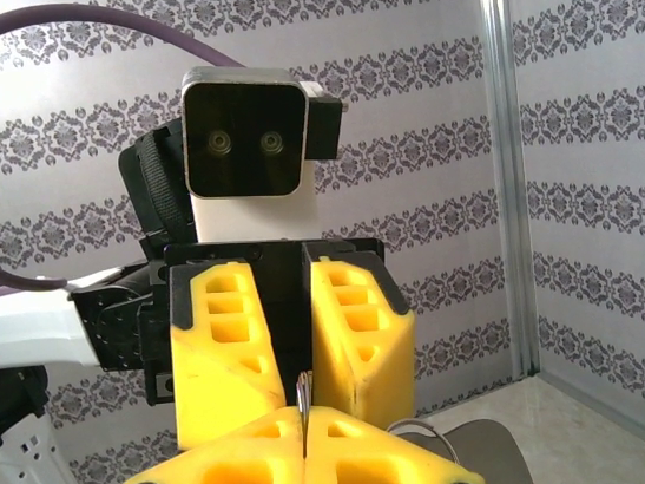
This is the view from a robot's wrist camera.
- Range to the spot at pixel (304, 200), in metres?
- 0.197 m from the camera.
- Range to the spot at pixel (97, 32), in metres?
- 0.653 m from the camera.
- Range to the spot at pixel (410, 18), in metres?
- 0.790 m from the camera.
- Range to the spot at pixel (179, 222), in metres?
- 0.245 m from the camera.
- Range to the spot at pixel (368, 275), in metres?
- 0.157 m from the camera.
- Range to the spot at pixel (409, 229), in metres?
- 0.855 m from the camera.
